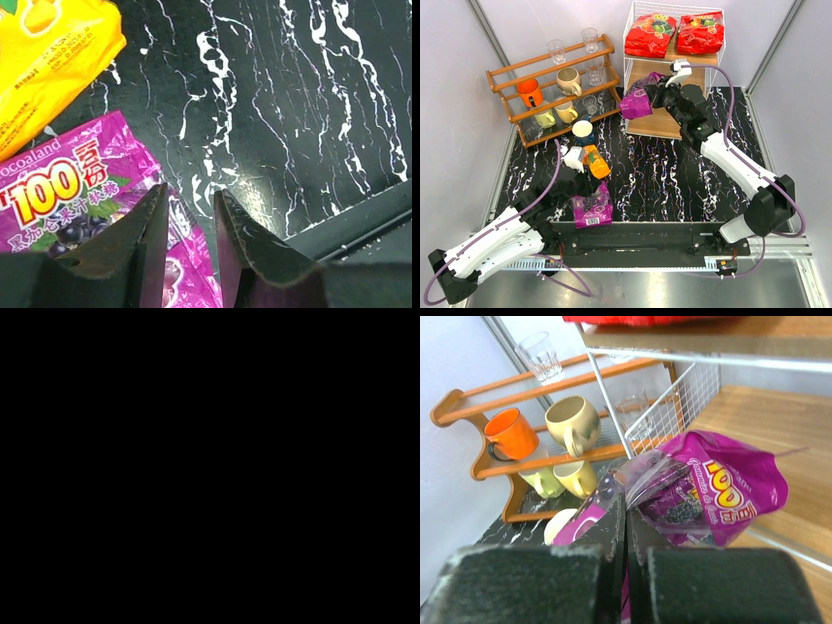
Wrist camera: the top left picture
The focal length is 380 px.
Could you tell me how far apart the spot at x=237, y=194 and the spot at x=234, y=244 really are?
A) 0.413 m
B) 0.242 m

B

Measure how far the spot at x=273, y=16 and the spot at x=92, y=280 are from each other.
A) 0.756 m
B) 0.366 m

B

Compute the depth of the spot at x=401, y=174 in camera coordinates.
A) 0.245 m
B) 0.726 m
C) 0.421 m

C

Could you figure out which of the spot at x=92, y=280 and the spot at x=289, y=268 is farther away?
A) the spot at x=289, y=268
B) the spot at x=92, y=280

A

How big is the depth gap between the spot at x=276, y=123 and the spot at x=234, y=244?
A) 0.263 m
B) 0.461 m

A

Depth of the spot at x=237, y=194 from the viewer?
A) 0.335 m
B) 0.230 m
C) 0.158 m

A

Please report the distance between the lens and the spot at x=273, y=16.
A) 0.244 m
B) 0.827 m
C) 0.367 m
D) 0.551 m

C

